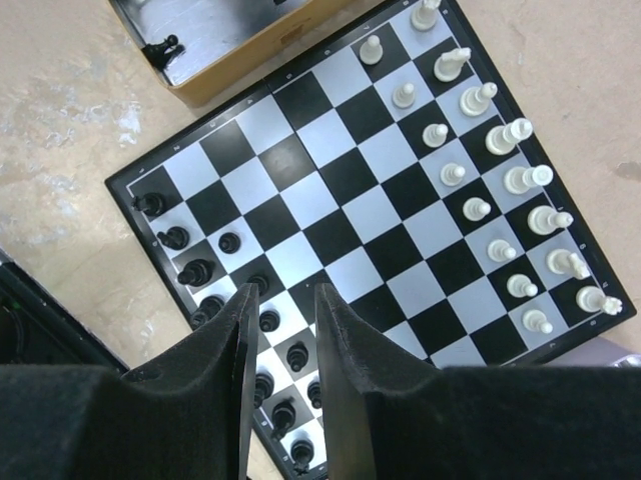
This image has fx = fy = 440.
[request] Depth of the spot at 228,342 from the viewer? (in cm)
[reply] 9.0 cm from the camera.
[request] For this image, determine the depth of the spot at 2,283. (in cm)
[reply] The camera is 32.9 cm from the spot at 2,283.
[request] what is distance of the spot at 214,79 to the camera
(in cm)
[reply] The camera is 30.0 cm from the spot at 214,79.
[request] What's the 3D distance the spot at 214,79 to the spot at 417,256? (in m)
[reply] Around 0.189 m.
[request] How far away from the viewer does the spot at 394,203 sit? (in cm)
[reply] Close to 31.4 cm.
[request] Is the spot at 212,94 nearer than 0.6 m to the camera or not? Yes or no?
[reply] Yes.
